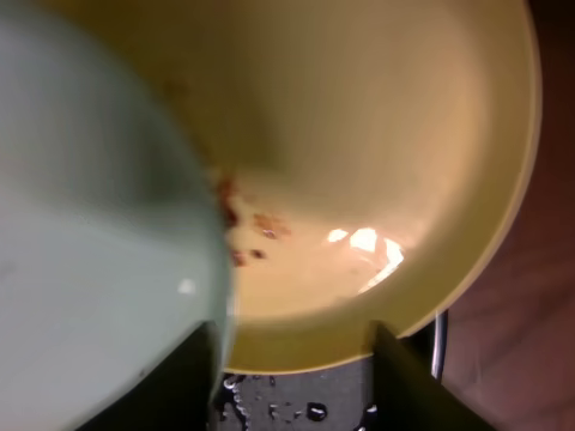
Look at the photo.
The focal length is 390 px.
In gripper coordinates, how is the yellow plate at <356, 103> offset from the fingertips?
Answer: 2.5cm to the right, 4.9cm up, 7.4cm forward.
